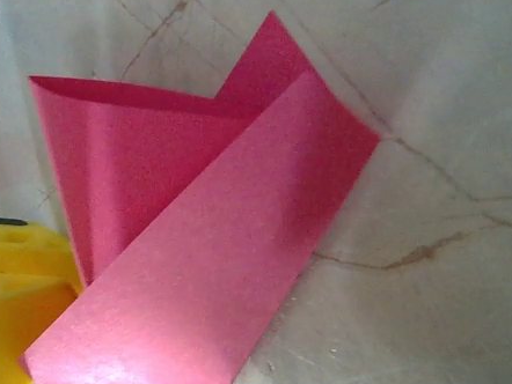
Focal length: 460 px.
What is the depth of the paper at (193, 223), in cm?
9.1
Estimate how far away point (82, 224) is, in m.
0.10
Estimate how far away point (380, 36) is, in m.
0.05
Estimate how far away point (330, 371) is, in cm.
8.2
